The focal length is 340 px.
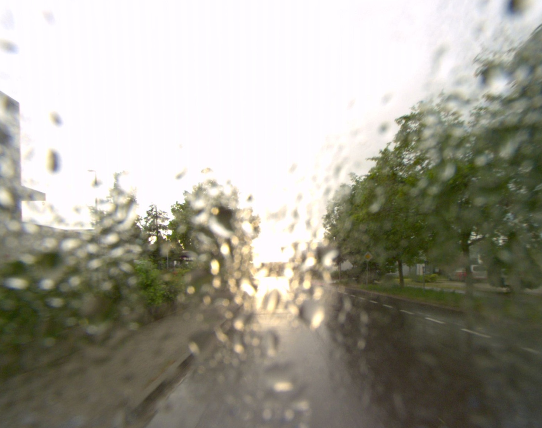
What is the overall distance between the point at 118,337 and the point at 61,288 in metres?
2.22

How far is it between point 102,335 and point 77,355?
84 centimetres

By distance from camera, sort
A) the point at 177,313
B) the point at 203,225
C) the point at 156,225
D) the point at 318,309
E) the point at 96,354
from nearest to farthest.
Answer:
1. the point at 96,354
2. the point at 177,313
3. the point at 318,309
4. the point at 203,225
5. the point at 156,225

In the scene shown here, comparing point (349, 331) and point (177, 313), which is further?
point (177, 313)

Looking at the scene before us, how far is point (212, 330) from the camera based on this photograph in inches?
350

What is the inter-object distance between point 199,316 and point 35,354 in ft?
23.4

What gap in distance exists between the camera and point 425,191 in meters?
11.3

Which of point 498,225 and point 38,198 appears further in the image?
point 38,198

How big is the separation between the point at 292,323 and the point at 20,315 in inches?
278

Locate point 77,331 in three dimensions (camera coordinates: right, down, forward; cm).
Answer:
(-351, 213, 591)

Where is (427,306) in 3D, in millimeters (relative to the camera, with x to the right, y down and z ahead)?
(6203, 3643, 12707)

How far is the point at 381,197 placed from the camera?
13359 millimetres

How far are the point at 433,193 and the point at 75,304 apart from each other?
368 inches

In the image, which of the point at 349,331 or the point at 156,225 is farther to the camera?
the point at 156,225

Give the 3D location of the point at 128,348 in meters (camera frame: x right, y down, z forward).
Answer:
(-2.92, 2.75, 6.57)

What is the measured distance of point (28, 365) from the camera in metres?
4.63

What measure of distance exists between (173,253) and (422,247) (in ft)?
154

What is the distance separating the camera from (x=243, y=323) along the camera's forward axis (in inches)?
415

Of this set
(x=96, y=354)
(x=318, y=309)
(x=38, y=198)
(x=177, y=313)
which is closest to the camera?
(x=96, y=354)

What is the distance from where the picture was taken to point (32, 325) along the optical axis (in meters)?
4.97

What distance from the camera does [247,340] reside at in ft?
25.4

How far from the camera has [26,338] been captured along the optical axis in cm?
483

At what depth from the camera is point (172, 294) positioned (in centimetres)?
1102
